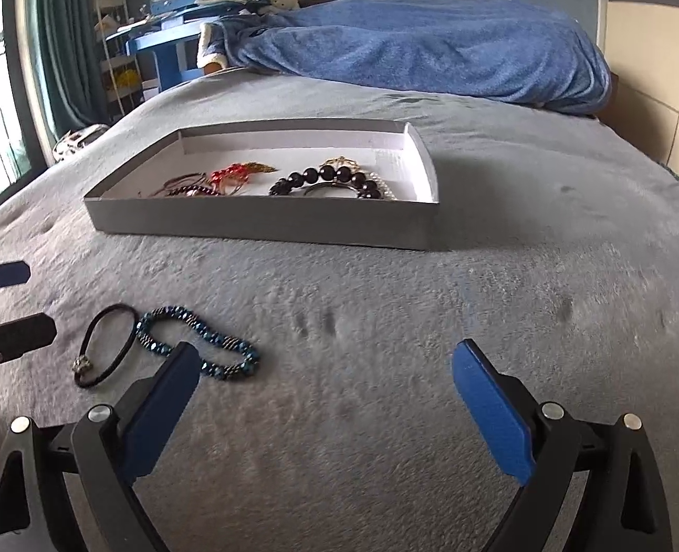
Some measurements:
Input: Work out whether the spot at (109, 228) or the spot at (510, 142) is the more distant one.
(A) the spot at (109, 228)
(B) the spot at (510, 142)
Output: B
Input: Of the two, the spot at (328, 131) and the spot at (384, 289), which is closest to the camera?
(A) the spot at (328, 131)
(B) the spot at (384, 289)
Output: B
Input: Between the spot at (223, 344) and the spot at (471, 269), which is at greater depth?
(A) the spot at (223, 344)
(B) the spot at (471, 269)
Output: B
Input: Between the spot at (223, 344) and the spot at (510, 142), how far is it?
(A) 161 mm
(B) 281 mm
(C) 849 mm
(D) 488 mm
Output: D
Input: Has the spot at (99, 431) got more than 30 mm of space between it and the camera?
(A) No
(B) Yes
Output: B
Input: How far from the spot at (471, 269) is the spot at (109, 228)?
(A) 427 mm
(B) 931 mm
(C) 289 mm
(D) 630 mm
Output: C
Input: If you stretched a string from the spot at (328, 131) straight to the spot at (99, 431), how long would it be?
(A) 186 mm
(B) 353 mm
Output: B
